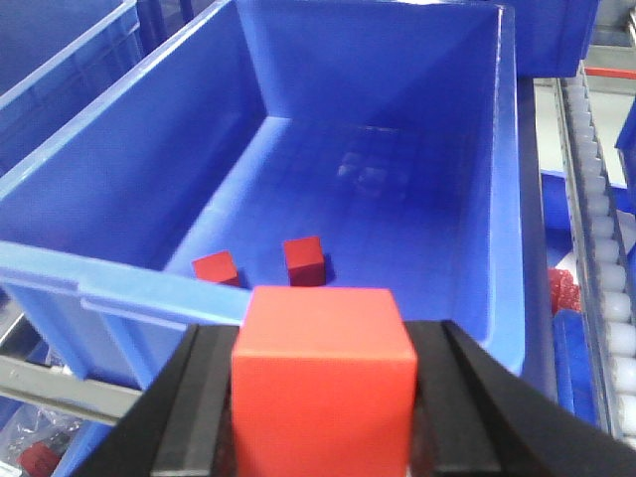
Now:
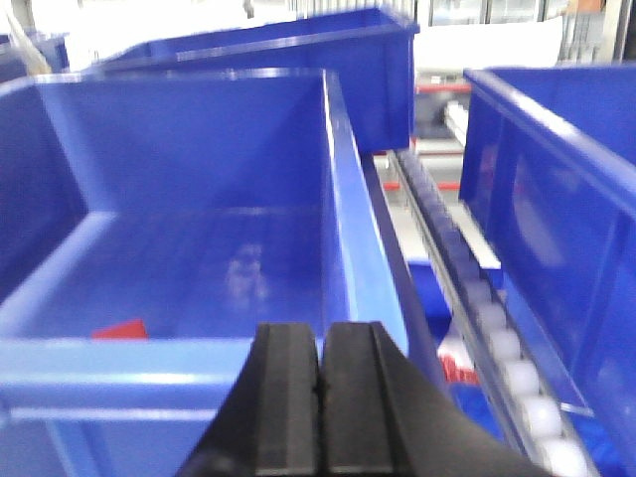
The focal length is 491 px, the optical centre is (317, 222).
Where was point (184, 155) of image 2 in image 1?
[351, 73]
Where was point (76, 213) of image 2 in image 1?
[257, 115]
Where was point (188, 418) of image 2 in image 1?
hidden
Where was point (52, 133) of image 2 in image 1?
[243, 43]
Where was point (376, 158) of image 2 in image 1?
[537, 78]
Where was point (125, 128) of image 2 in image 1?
[303, 44]
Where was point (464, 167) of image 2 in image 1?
[630, 115]
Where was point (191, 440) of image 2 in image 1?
hidden
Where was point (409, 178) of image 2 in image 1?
[568, 108]
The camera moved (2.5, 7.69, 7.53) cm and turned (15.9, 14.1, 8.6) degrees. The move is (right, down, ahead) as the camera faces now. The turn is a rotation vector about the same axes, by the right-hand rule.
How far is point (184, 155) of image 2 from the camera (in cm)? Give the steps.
In image 1: (351, 73)
Lens distortion: small
With the camera's turn undone = (351, 73) rotated by (-15.9, -14.1, -8.6) degrees = (218, 218)
Shift in y = 218 - 155 = 63 px
Pixels from centre = 218 - 222 = -4 px
Depth = (focal length · move down - pixels from centre · move ahead) / shift = (491 · 7.69 - (-4) · 7.53) / 63 = (3775.79 - (-30.12)) / 63 = 3805.91 / 63 = 60.4 cm
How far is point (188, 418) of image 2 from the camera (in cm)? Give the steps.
In image 1: hidden, so can't triangulate
Estimated depth ≈ 15.6 cm
